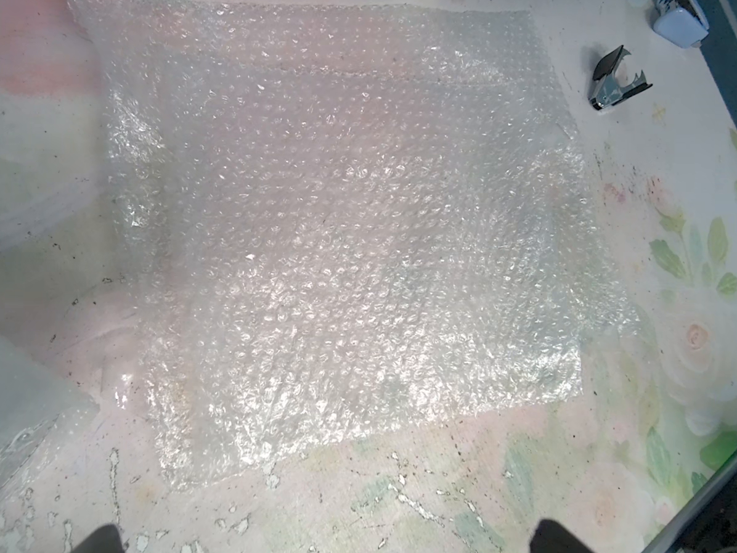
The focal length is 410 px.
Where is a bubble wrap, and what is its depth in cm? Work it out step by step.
Position in the image: (370, 270)
Endpoints: (325, 6), (396, 428)
Span in pixels = sqrt((396 - 325)^2 + (428 - 6)^2) = 428 px
Actual span ≈ 30.7 cm
Depth = focal length * actual span / span in pixels = 410 * 30.7 / 428 = 29.4 cm
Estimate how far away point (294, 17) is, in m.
0.317
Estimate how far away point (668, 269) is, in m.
0.412
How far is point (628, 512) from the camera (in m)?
0.352
